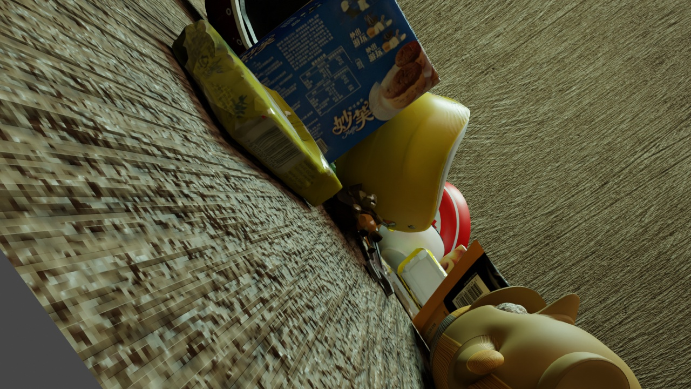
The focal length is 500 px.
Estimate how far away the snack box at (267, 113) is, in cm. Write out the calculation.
Edge pixels: (178, 37), (333, 195)
Actual size: about 20.1 cm
Size in the image = sqrt((333 - 178)^2 + (195 - 37)^2) = 221 px
Depth = focal length * actual size / size in the image = 500 * 20.1 / 221 = 45.5 cm
